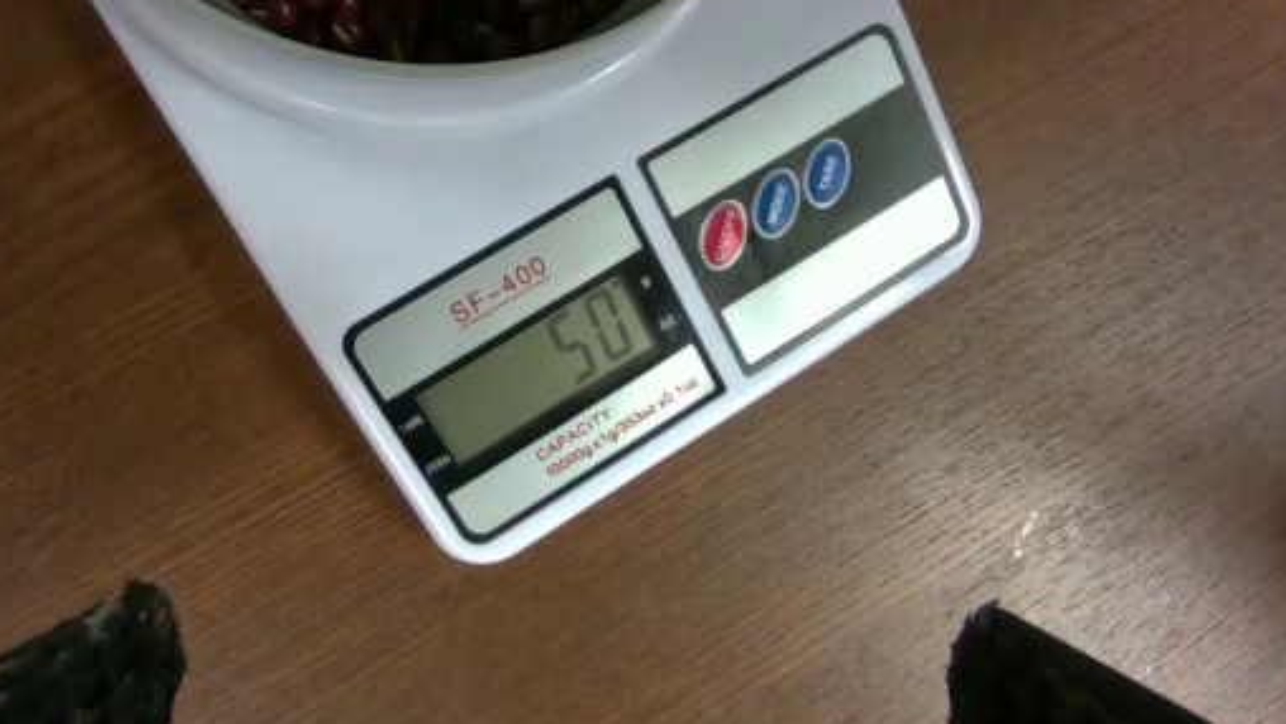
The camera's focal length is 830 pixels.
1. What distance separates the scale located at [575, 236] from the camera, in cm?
The depth is 17.6 centimetres.
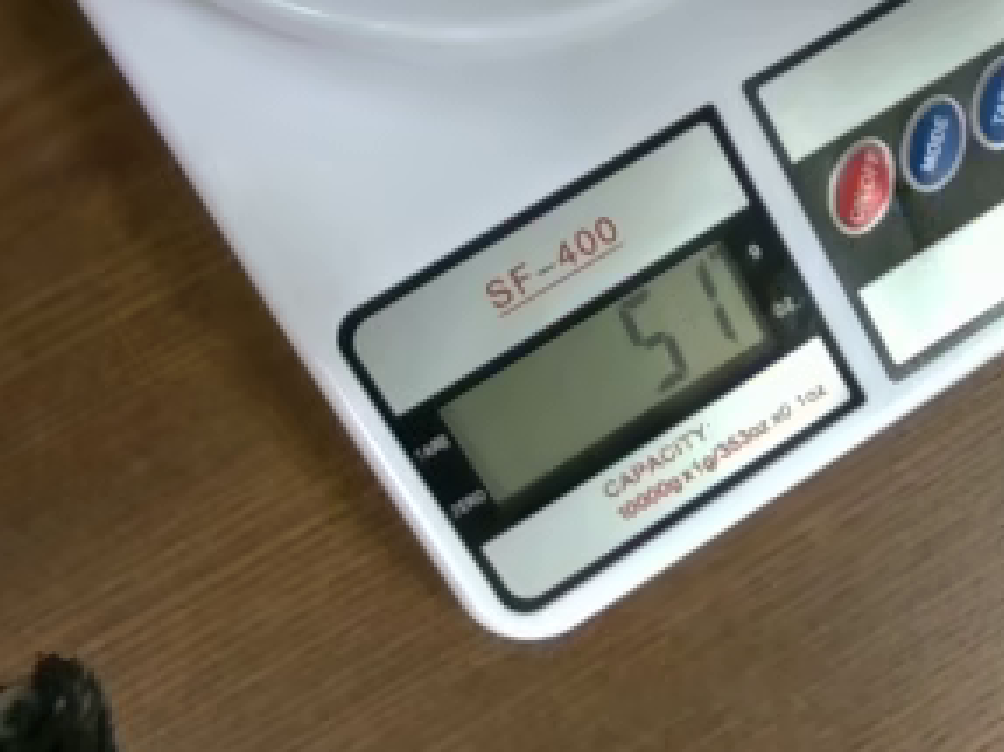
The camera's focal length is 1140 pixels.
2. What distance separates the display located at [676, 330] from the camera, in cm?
The depth is 18.1 centimetres.
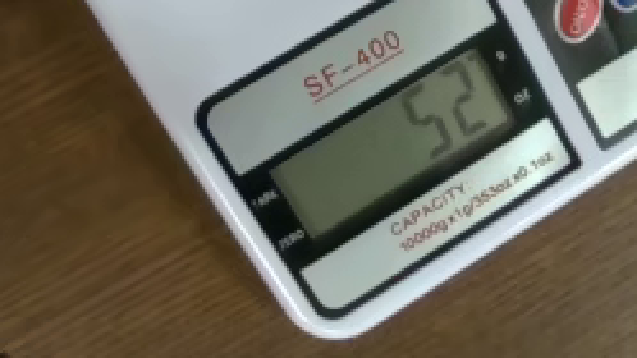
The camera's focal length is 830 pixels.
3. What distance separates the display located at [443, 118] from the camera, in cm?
The depth is 18.1 centimetres.
